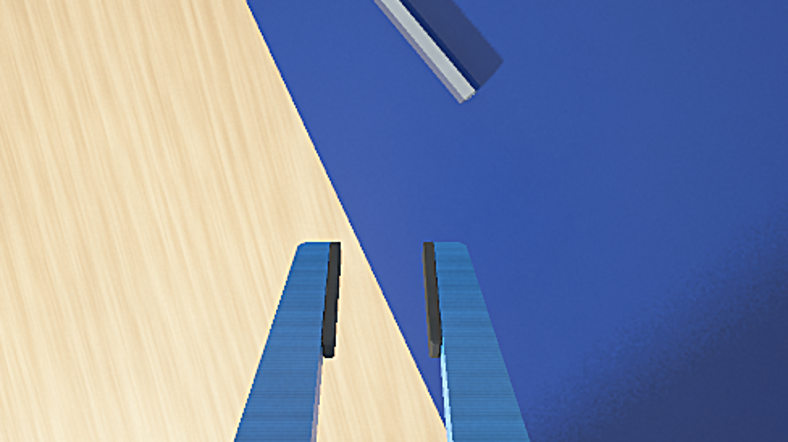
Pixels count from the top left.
Input: Is the gripper to the left of point (659, 166) in the image? (Y/N)
Output: Y
Input: How far must the jaws travel forward to reach the level of point (659, 166)? Tell me briefly.
Output: Roughly 62 mm ahead of the tips.
